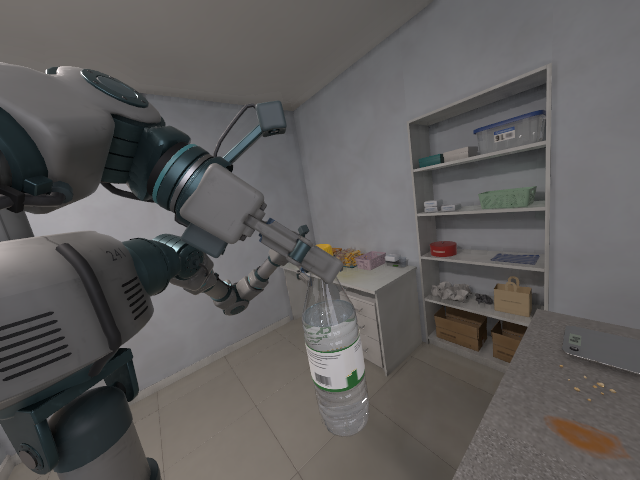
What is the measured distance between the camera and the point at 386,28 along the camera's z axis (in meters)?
1.65

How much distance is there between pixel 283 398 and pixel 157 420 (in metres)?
1.00

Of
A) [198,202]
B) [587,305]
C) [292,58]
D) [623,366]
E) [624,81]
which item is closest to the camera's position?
[198,202]

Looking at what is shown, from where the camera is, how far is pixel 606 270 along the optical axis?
1.17 metres

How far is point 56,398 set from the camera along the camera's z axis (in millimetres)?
322

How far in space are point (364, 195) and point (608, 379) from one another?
6.266 feet

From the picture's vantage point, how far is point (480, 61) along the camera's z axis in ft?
4.46

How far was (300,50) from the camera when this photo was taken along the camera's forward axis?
173.3cm

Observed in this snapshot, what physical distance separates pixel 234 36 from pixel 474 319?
9.297 ft

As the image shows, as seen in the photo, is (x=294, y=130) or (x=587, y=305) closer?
(x=587, y=305)

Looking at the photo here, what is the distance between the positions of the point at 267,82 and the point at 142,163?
239.9 centimetres

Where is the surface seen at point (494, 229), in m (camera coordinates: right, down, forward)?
(1.352, -0.081, 1.754)

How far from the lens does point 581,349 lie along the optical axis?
650 millimetres

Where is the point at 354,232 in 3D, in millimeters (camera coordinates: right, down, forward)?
(383, -83, 2513)

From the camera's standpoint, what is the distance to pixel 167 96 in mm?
2048

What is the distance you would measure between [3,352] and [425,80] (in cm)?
216.0

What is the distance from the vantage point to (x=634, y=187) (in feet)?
3.44

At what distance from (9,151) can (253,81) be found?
2429 millimetres

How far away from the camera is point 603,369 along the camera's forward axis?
599 millimetres

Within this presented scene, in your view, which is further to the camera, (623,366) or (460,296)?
(460,296)

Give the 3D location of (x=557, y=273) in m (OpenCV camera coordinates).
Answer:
(1.382, 0.195, 1.317)

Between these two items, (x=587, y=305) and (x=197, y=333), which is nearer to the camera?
(x=587, y=305)

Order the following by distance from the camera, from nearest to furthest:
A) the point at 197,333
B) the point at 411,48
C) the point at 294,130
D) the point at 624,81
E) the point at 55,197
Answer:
the point at 55,197
the point at 624,81
the point at 411,48
the point at 197,333
the point at 294,130
